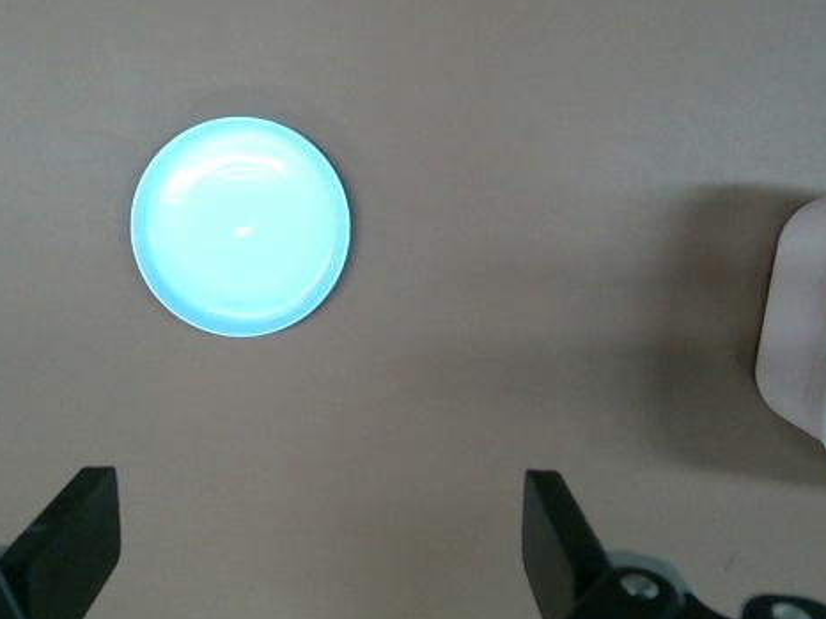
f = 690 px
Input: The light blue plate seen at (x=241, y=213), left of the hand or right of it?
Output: Left.
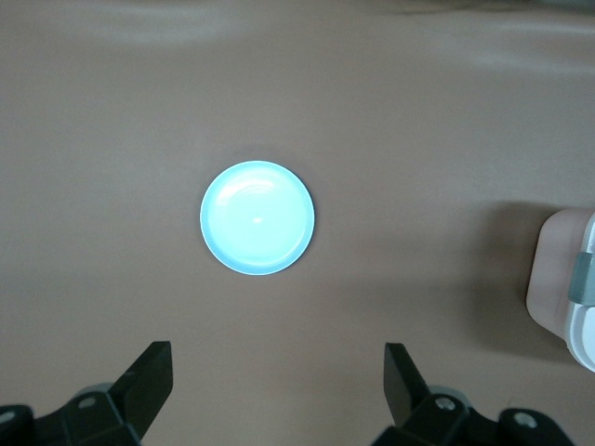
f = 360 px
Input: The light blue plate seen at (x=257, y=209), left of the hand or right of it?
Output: Left.
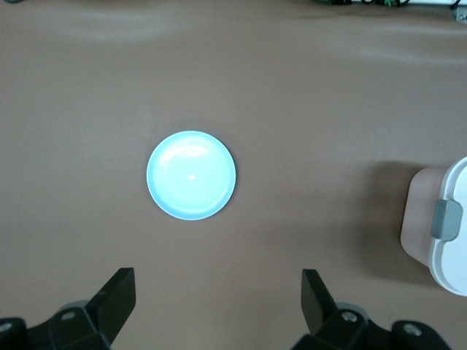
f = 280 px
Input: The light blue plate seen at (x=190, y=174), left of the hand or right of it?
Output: Left.
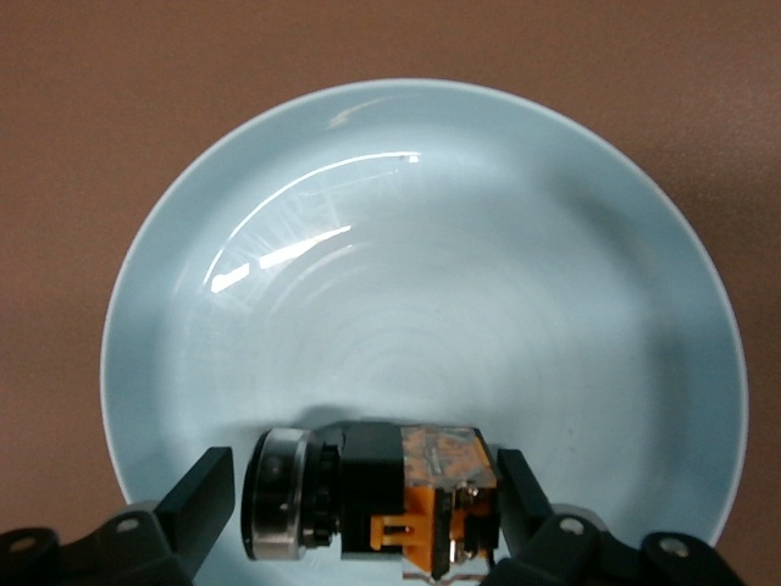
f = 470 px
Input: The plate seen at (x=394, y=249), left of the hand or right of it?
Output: Right.
